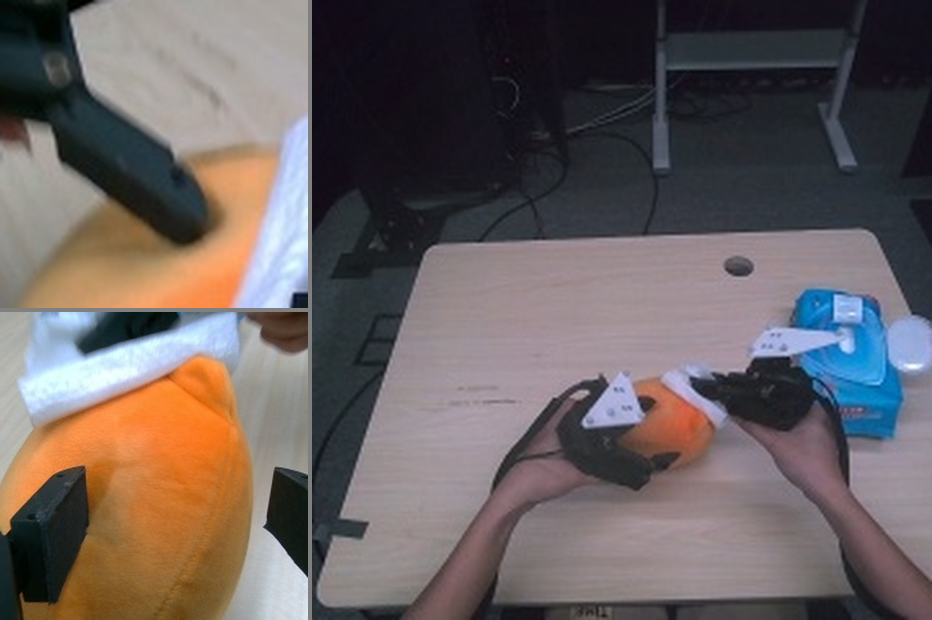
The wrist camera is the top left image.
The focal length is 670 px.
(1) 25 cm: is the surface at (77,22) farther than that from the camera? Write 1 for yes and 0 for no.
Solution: 1
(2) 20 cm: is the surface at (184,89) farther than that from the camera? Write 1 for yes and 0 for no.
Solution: 1
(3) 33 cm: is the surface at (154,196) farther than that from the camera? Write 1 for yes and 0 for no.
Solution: 0
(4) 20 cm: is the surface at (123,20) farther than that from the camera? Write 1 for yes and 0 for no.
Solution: 1
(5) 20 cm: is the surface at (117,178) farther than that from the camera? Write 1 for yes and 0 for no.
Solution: 0
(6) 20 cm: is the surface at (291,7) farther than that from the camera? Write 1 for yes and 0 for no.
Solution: 1
